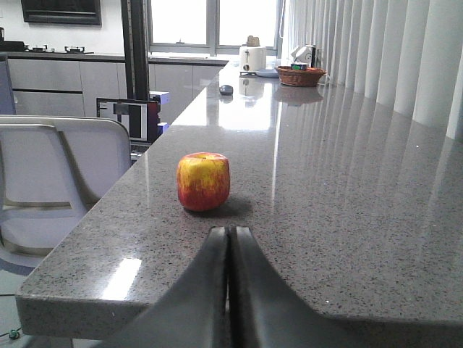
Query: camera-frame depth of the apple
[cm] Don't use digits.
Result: Forty-two centimetres.
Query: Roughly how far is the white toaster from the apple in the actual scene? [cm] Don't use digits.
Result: One hundred eighty-seven centimetres.
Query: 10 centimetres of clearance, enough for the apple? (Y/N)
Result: Y.
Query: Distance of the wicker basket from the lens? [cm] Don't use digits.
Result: One hundred sixty-seven centimetres.
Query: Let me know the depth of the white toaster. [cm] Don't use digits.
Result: Two hundred seventeen centimetres.
